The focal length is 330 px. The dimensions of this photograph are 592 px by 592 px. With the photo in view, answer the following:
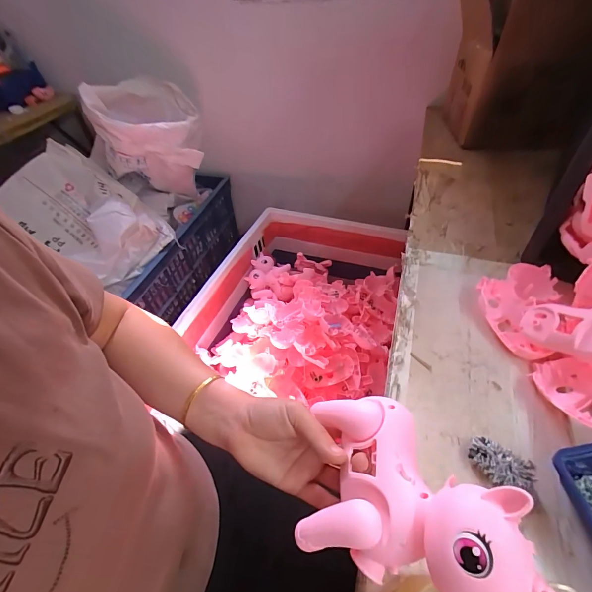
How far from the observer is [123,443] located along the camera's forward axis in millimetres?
217

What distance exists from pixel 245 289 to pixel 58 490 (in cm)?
94.4

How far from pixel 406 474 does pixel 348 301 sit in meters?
0.770

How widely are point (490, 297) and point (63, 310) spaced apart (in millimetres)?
501

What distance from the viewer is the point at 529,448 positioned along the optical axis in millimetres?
346

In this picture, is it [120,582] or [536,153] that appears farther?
[536,153]

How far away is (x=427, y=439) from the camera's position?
1.196 ft

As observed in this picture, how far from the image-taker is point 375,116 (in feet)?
3.249

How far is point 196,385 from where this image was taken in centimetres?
32.8

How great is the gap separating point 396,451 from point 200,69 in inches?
46.73

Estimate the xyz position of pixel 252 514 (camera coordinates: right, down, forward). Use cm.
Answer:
(-5.2, 26.1, 39.0)

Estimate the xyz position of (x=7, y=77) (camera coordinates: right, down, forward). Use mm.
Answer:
(-977, -738, 1103)

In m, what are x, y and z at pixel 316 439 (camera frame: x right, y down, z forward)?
(0.016, 0.117, 0.267)

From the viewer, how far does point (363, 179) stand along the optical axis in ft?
4.270

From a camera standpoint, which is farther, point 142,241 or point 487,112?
point 142,241

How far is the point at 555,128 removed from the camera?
2.286 ft

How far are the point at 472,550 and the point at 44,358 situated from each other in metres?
0.271

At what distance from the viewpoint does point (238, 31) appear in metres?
0.858

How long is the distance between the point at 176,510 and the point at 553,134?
3.117ft

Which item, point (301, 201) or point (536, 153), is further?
point (301, 201)

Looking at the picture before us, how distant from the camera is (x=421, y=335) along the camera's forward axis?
0.449 m

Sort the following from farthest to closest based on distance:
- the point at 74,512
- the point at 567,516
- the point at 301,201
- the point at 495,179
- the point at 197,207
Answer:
the point at 301,201 > the point at 197,207 > the point at 495,179 > the point at 567,516 > the point at 74,512

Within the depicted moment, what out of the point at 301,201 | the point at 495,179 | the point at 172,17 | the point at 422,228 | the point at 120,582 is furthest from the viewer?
the point at 301,201
